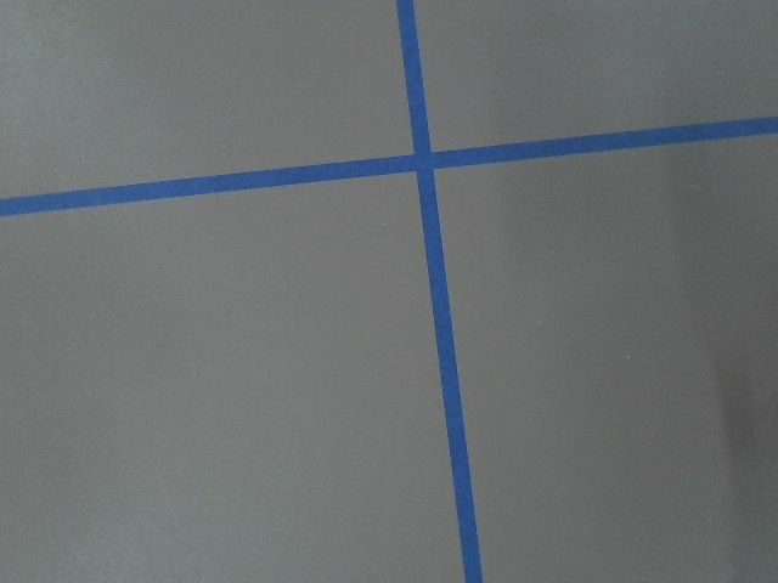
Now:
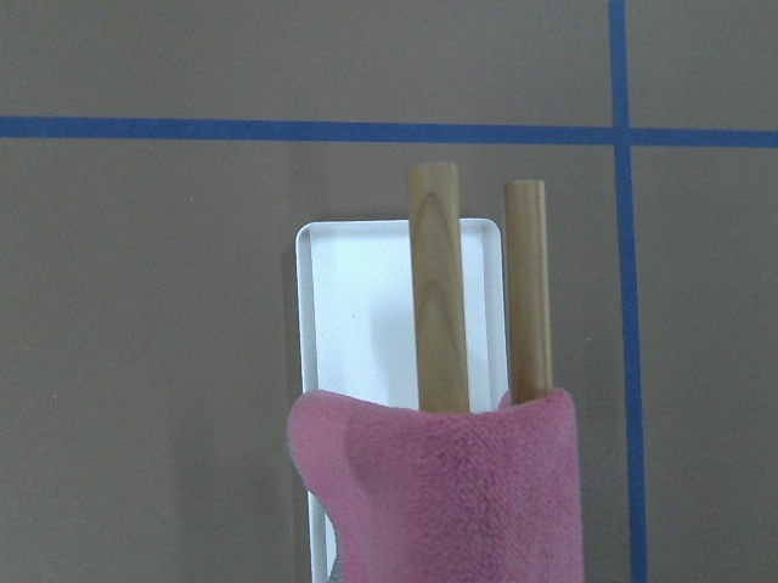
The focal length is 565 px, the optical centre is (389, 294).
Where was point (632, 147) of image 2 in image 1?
out of view
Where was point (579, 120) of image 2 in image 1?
out of view
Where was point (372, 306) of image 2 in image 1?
out of view
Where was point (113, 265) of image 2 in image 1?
[657, 250]
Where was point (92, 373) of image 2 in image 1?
[651, 339]
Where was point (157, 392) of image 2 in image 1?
[701, 352]
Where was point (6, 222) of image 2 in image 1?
[575, 223]
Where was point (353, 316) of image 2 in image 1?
out of view
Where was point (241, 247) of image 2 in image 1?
[755, 226]
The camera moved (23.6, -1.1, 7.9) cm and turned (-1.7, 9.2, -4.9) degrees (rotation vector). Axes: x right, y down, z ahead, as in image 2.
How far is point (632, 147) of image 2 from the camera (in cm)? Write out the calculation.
In image 1: out of view, so can't triangulate
Depth ≈ 32.1 cm
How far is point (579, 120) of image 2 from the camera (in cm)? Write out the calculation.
In image 1: out of view, so can't triangulate
Depth ≈ 31.4 cm
